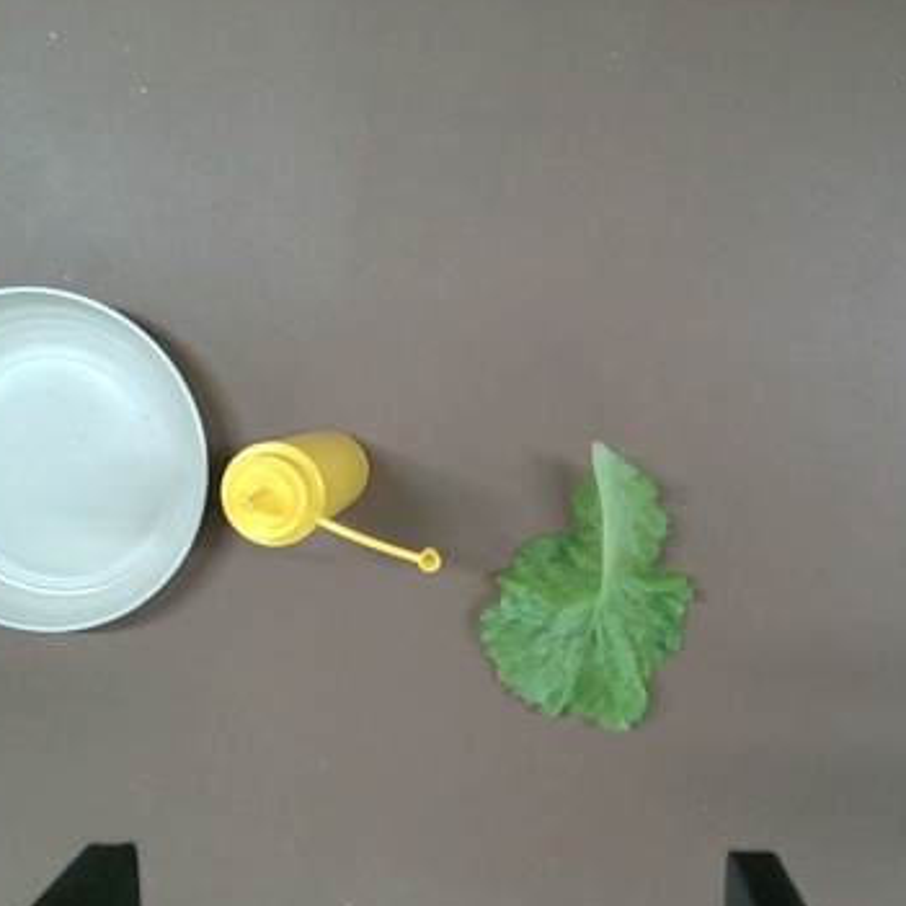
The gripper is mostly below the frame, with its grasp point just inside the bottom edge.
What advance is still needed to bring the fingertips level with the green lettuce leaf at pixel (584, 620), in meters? 0.411 m
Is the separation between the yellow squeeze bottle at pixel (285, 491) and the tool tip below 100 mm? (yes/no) No
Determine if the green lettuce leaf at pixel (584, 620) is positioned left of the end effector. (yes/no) No
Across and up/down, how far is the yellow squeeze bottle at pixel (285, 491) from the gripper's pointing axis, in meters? 0.085 m left, then 0.035 m up
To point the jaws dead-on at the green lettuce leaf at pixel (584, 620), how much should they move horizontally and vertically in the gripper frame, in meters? 0.059 m right, then 0.052 m down
